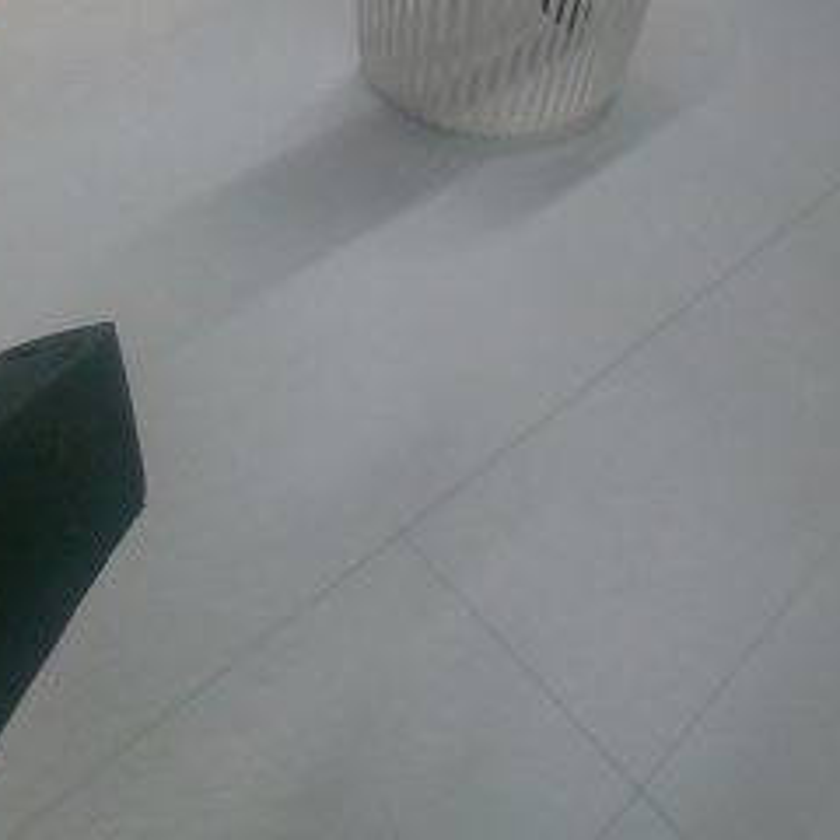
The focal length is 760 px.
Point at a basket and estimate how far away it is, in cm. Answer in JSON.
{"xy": [505, 61], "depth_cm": 28.3}
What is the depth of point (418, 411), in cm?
24.5
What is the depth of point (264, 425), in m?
0.234
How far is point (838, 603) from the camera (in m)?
0.230
